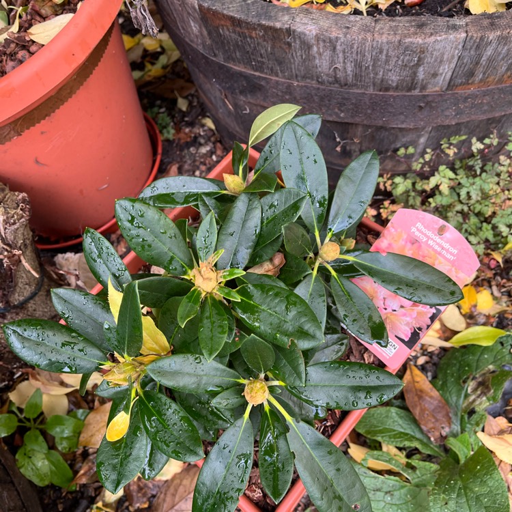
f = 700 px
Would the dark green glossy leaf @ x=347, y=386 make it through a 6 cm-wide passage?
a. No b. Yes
b
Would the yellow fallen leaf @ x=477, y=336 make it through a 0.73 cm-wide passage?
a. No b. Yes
a
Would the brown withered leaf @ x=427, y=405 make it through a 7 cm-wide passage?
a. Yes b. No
a
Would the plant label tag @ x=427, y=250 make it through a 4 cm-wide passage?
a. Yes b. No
b
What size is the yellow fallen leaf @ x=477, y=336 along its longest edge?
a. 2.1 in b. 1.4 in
a
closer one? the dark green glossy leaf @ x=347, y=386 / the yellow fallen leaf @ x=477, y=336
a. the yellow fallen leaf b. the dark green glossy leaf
b
